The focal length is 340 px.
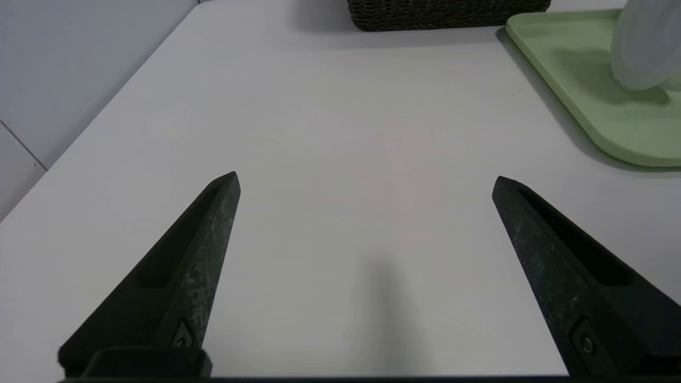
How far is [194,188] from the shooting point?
248mm

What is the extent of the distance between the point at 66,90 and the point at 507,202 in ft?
1.195

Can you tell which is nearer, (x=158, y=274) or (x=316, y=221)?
(x=158, y=274)

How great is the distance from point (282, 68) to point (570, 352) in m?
0.355

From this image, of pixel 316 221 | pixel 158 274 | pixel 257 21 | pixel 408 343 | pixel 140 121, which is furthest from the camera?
pixel 257 21

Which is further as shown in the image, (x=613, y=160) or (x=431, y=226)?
(x=613, y=160)

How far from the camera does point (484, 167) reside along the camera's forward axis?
0.798 ft

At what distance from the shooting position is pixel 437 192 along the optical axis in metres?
0.229

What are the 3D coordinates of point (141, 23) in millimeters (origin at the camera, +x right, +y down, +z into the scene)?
(-239, -205, 409)

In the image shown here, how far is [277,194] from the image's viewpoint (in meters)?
0.238

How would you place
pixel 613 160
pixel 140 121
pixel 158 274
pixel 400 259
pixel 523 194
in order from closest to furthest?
1. pixel 158 274
2. pixel 523 194
3. pixel 400 259
4. pixel 613 160
5. pixel 140 121

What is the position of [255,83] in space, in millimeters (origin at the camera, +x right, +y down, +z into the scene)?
(-86, -113, 350)

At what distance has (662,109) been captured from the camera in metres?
0.275

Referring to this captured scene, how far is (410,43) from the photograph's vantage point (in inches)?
15.42

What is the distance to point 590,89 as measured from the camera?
0.992 feet

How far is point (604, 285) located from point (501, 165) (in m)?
0.182

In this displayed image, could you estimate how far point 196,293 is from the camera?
83 mm

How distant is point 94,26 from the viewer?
33.5cm

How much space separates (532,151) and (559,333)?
197mm

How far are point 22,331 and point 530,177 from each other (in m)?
0.314

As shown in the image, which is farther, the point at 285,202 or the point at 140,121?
the point at 140,121

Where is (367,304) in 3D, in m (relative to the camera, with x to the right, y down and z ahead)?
(0.014, 0.058, 0.178)
